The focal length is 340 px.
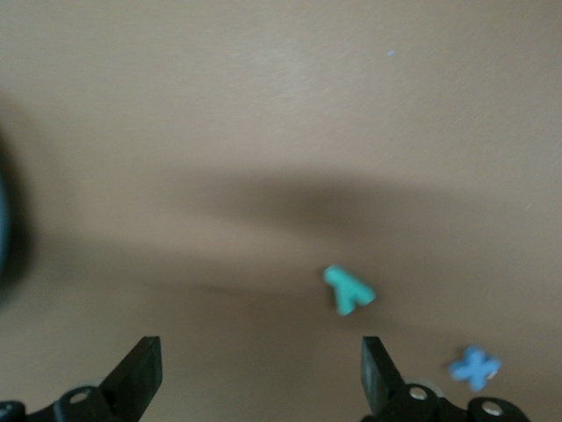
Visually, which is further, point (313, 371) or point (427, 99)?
point (313, 371)

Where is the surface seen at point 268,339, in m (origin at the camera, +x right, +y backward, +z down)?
(-0.011, -0.240, 0.088)

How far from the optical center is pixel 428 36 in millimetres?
193

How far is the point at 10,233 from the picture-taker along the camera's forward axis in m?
0.232

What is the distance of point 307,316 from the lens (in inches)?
9.24

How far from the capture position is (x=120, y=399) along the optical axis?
11.3 cm

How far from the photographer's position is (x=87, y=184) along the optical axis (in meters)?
0.223

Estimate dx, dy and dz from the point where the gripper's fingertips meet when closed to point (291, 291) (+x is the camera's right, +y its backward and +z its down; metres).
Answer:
(0.016, -0.067, -0.010)

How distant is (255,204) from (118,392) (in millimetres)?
131

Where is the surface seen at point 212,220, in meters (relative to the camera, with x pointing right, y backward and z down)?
(-0.046, -0.224, 0.004)

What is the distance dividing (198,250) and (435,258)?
0.513ft

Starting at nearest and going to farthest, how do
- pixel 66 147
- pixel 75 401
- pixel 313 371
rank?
pixel 75 401
pixel 66 147
pixel 313 371

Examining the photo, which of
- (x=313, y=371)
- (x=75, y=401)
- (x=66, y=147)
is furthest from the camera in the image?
(x=313, y=371)

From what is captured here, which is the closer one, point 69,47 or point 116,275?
point 69,47

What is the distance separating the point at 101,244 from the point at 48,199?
0.149 ft

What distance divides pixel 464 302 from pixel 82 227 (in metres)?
0.262

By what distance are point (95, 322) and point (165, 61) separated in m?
0.187

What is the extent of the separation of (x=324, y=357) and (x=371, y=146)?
5.86 inches

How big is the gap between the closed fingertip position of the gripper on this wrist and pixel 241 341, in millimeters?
85

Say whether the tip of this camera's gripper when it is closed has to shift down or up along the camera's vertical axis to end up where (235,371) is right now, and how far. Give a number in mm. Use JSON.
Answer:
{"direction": "down", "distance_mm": 52}

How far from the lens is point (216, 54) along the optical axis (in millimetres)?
201

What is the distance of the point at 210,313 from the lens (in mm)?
238

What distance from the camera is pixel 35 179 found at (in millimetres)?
224

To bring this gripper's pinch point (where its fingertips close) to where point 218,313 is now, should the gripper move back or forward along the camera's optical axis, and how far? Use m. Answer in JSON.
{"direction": "forward", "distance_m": 0.074}

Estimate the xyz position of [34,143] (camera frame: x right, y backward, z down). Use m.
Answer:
(-0.162, -0.219, -0.046)

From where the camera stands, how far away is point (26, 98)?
0.699 feet

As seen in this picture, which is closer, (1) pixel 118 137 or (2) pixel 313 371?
(1) pixel 118 137
